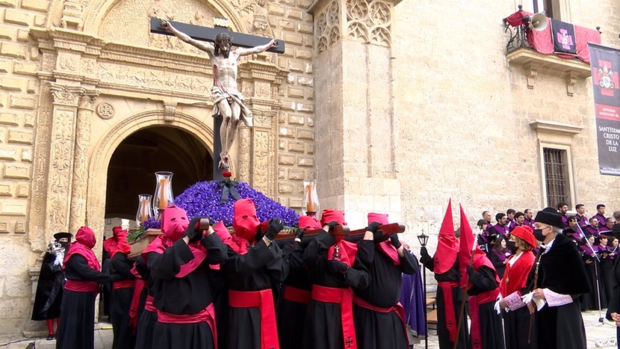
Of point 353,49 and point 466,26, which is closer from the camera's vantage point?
point 353,49

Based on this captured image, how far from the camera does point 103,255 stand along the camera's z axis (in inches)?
408

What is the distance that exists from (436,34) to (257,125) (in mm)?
5420

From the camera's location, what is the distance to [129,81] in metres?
9.60

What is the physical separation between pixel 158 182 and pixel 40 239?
13.7 ft

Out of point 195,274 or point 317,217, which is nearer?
point 195,274

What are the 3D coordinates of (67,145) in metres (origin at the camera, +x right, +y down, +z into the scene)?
(-4.13, -0.50, 8.74)

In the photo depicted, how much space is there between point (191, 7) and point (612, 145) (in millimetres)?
8811

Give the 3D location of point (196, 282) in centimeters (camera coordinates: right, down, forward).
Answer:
(-86, 83, 390)

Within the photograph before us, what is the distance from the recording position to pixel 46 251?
27.5 feet

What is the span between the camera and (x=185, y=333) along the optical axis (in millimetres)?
3836

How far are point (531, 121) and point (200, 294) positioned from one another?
474 inches

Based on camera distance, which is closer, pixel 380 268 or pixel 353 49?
pixel 380 268

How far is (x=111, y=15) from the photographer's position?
971cm

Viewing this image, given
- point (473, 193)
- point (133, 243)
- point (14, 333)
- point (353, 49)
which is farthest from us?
point (473, 193)

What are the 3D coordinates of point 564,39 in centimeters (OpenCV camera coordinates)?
(696, -370, 1399)

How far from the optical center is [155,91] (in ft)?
32.0

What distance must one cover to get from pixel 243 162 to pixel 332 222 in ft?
19.9

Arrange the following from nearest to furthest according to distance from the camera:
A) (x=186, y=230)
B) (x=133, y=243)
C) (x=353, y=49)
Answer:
(x=186, y=230), (x=133, y=243), (x=353, y=49)

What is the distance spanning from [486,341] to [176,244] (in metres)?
3.83

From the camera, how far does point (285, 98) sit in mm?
10906

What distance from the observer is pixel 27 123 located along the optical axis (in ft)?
28.5

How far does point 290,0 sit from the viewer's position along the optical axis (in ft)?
36.8
